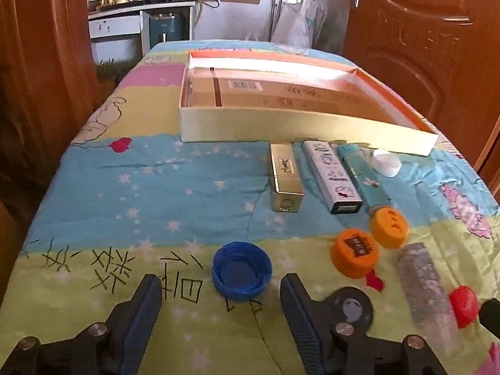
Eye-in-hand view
1. After a pan to centre the teal tube that stops halfway, on which side of centre does the teal tube remain, right or left?
right
2. In a horizontally flipped, selfie-style version of this photo, is the white patterned box at (333, 178) on the right or left?
left
3. If the camera fired its flash, would the black cap at (352, 308) catch less of that light than the teal tube?
no
4. After turning this image a quarter turn counterclockwise, is the blue cap at (241, 270) below or above the black cap at (352, 308)?
below
